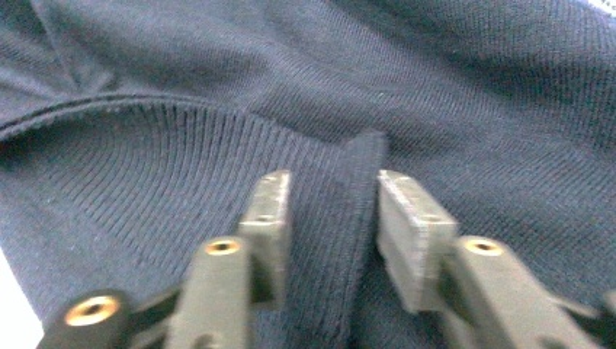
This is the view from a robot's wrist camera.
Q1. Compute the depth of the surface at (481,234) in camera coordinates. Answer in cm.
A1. 9.4 cm

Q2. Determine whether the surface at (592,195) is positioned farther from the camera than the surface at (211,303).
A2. yes

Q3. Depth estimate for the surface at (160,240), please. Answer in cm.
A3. 11.4 cm

